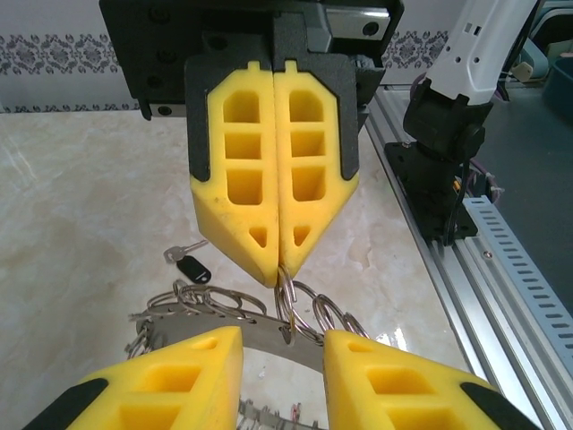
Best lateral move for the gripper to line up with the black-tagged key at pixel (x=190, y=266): left.
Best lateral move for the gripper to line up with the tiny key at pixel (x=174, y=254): left.
